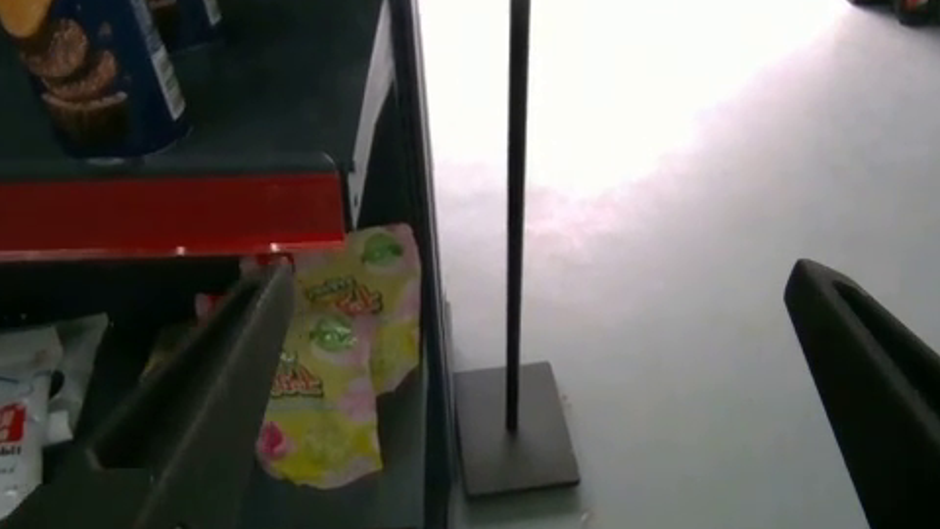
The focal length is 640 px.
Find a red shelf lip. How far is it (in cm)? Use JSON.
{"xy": [147, 216], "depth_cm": 33.0}
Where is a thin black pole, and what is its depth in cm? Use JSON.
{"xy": [517, 40], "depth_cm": 75.1}
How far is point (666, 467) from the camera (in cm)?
131.0
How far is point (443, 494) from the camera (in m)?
1.10
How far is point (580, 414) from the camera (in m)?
1.39
